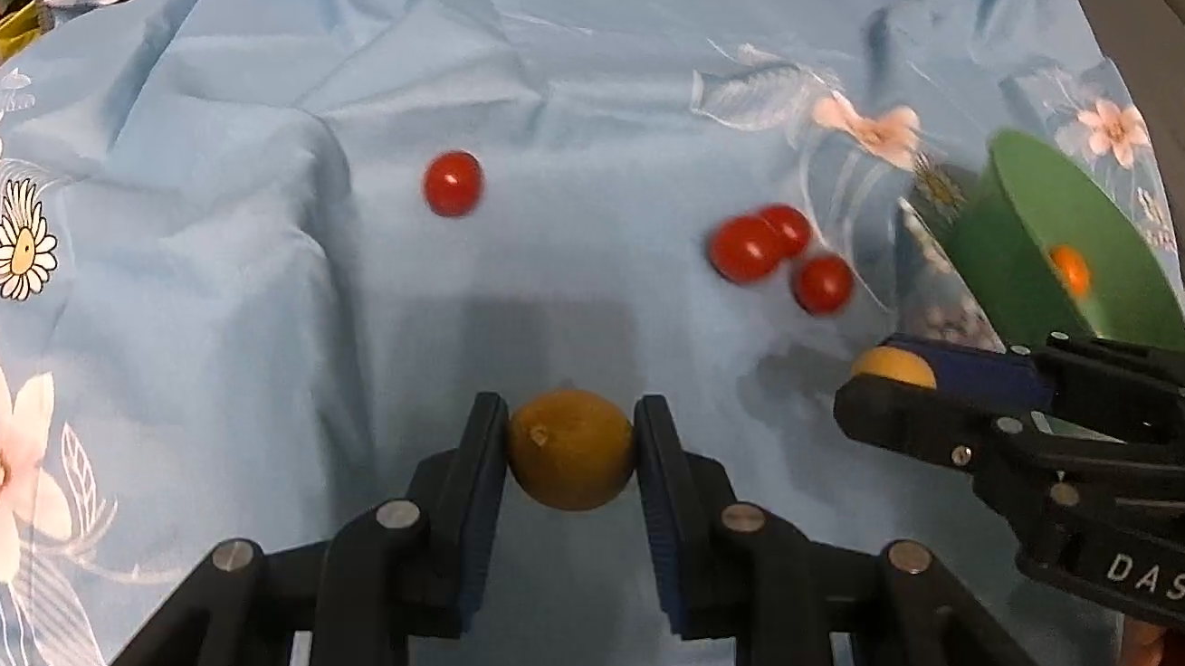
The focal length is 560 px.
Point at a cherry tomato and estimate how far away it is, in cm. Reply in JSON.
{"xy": [452, 180], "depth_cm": 22.4}
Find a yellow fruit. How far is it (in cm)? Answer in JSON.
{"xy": [568, 446], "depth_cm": 10.4}
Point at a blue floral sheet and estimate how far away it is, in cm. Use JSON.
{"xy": [176, 307], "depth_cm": 17.3}
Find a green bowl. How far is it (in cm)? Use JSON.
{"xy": [1030, 201], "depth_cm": 28.9}
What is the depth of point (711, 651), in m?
0.146
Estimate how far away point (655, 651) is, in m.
0.145
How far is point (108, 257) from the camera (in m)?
0.173
